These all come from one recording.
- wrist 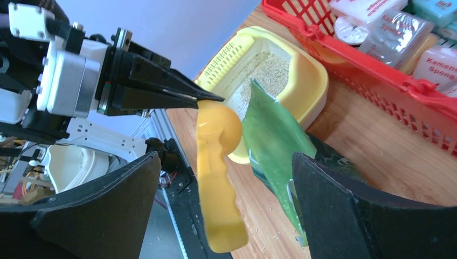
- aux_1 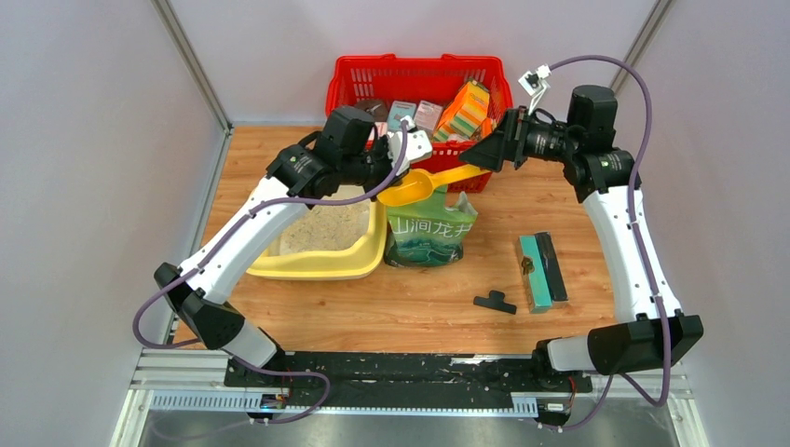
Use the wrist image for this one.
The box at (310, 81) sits 34.5 centimetres from the gripper's fingertips.
